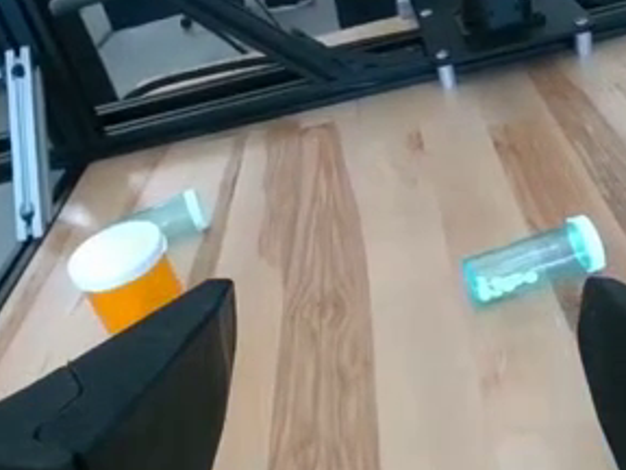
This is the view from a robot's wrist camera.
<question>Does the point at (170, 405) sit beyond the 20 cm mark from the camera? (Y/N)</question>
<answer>N.</answer>
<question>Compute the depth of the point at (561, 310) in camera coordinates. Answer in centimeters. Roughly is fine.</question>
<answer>32 cm.</answer>
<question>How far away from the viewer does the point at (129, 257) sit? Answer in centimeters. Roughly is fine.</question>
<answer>33 cm.</answer>
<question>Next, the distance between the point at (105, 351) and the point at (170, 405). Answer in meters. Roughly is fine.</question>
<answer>0.01 m.</answer>
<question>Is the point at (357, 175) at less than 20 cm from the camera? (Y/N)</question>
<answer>N.</answer>
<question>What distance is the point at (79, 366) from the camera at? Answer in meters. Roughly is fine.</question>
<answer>0.08 m.</answer>
